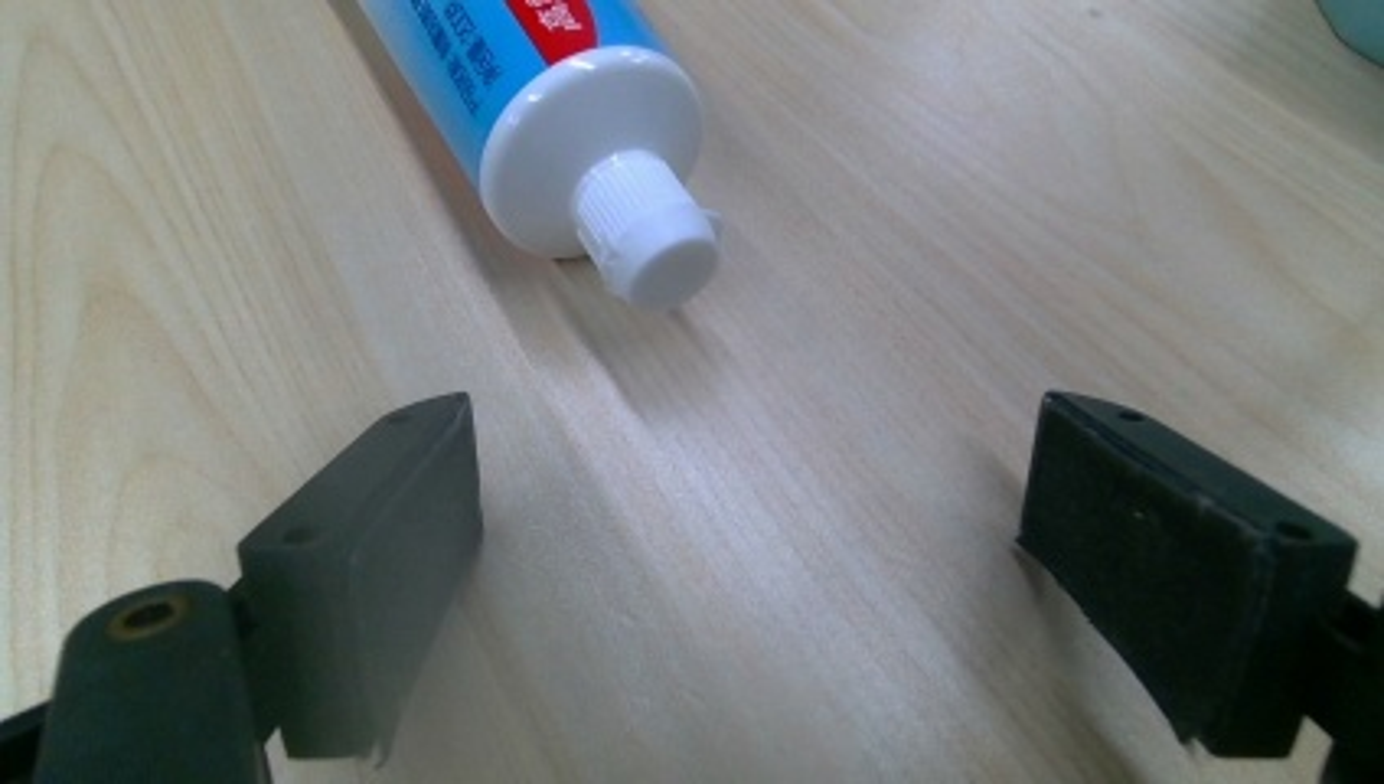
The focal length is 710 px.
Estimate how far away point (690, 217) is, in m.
0.100
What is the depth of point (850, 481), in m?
0.109
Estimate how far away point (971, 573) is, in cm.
10.2
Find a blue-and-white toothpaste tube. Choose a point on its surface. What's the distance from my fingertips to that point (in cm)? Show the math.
Where the fingertips would meet: pixel (746, 432), depth ≈ 11.2 cm
Blue-and-white toothpaste tube: pixel (556, 89), depth ≈ 9.7 cm
Forward = object depth − fingertip depth = 9.7 − 11.2 = -1.5 cm
Right of the fingertips ≈ -2.7 cm
Down from the fingertips ≈ -4.8 cm
Total distance = √(forward² + right² + down²) = √((-1.5)² + (-2.7)² + (-4.8)²) = 5.7 cm
